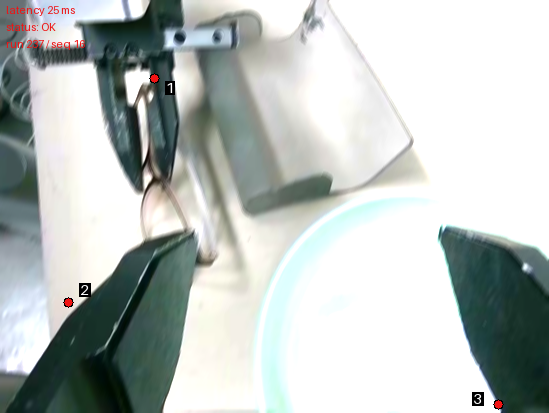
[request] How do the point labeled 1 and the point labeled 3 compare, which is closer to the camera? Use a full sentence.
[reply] Of the point labeled 1 and the point labeled 3, the one in front from the camera's view is the point labeled 3.
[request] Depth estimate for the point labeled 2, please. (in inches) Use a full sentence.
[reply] Relative to the camera, the point labeled 2 sits at a depth of 8.0 inches.
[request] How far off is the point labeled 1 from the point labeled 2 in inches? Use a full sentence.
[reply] The point labeled 1 lies at a distance from the point labeled 2 of about 5.0 inches.
